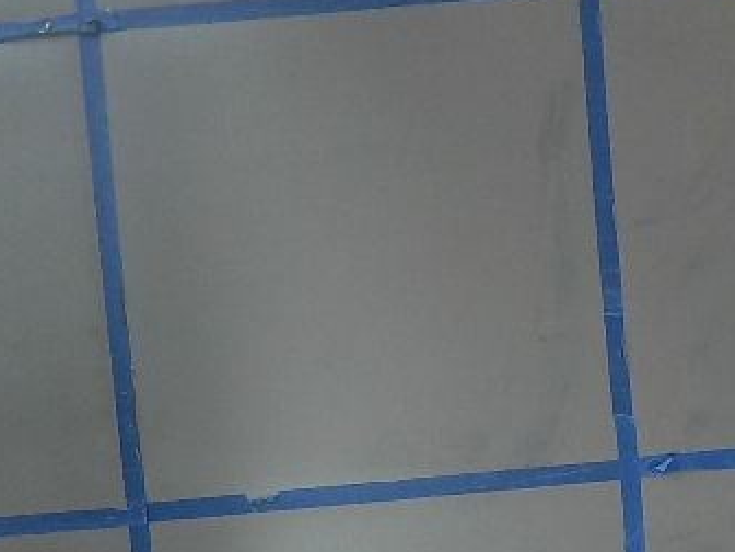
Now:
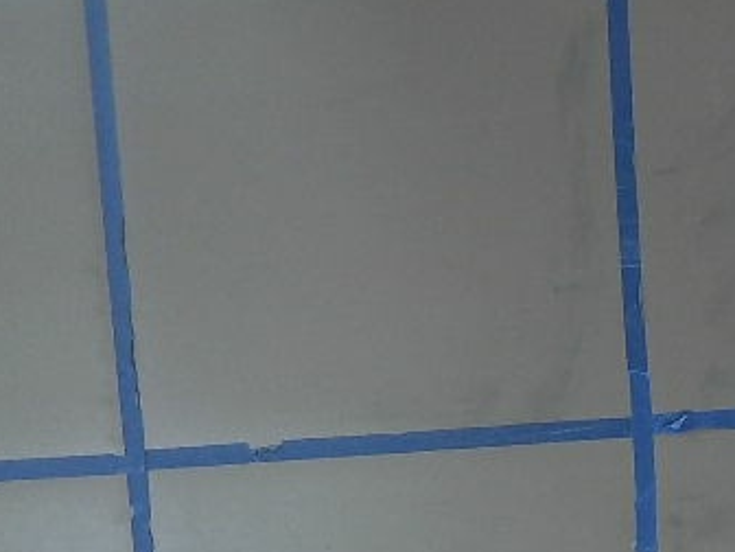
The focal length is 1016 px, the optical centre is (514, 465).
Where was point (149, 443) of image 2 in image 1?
[150, 496]
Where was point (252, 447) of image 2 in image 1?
[250, 498]
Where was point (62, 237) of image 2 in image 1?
[63, 300]
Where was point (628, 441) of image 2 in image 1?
[616, 483]
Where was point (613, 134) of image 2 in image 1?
[593, 188]
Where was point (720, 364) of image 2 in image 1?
[704, 407]
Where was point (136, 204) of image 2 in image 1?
[135, 266]
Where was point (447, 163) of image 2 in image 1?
[433, 219]
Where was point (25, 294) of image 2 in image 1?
[28, 355]
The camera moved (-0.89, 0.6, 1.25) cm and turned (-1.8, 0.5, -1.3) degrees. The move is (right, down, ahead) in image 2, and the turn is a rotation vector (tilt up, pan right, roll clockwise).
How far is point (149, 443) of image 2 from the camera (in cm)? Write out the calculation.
Same point in image 1: (150, 496)
Lens distortion: small
With the camera's turn undone = (150, 496) rotated by (1.8, -0.5, 1.3) degrees = (140, 456)
Shift in y = 456 - 443 = 13 px
Pixels from centre = 456 - 465 = -9 px
Depth = (focal length × move down - pixels from centre × move ahead) / shift = (1016 × 0.6 - (-9) × 1.25) / 13 = (609.6 - (-11.25)) / 13 = 620.85 / 13 = 47.8 cm
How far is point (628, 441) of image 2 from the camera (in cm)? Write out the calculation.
Same point in image 1: (616, 483)
Lens distortion: small
With the camera's turn undone = (616, 483) rotated by (1.8, -0.5, 1.3) degrees = (607, 453)
Shift in x = 607 - 628 = -21 px
Pixels from centre = 607 - 514 = 93 px
Depth = (focal length × move right - pixels from centre × move ahead) / shift = (1016 × (-0.89) - 93 × 1.25) / (-21) = (-904.24 - 116.25) / (-21) = -1020.49 / (-21) = 48.6 cm
